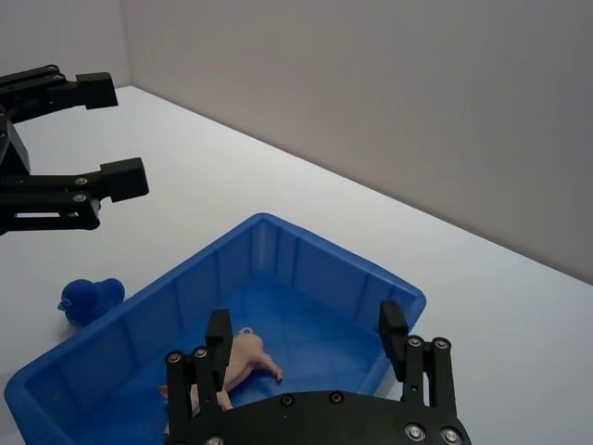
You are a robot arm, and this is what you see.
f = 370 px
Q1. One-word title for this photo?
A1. Robotics

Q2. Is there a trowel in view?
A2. No, there isn't one.

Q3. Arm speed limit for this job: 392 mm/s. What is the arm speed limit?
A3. 392 mm/s

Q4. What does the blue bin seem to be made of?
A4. Plastic

Q5. Distance of the box @ (306, 260) from the lens?
A5. 35.4 centimetres

